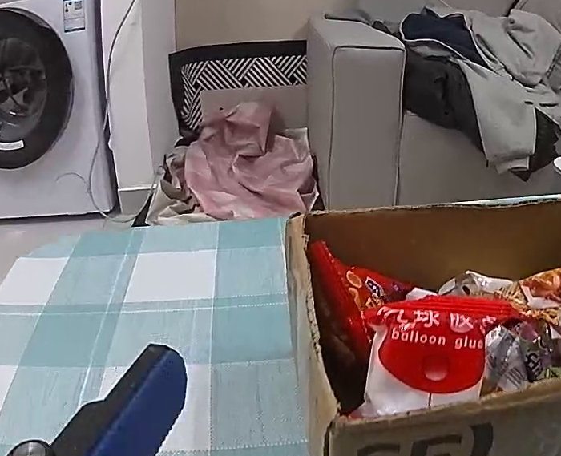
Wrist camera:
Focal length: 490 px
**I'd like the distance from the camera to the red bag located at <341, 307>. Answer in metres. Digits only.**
0.324

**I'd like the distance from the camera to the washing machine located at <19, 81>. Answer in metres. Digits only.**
1.792

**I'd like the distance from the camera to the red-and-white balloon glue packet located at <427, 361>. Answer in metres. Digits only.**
0.241

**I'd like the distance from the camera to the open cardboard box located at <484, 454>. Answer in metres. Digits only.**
0.218

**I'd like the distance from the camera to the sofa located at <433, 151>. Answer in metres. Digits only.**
1.638

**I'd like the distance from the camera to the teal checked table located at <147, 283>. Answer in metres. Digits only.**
0.548

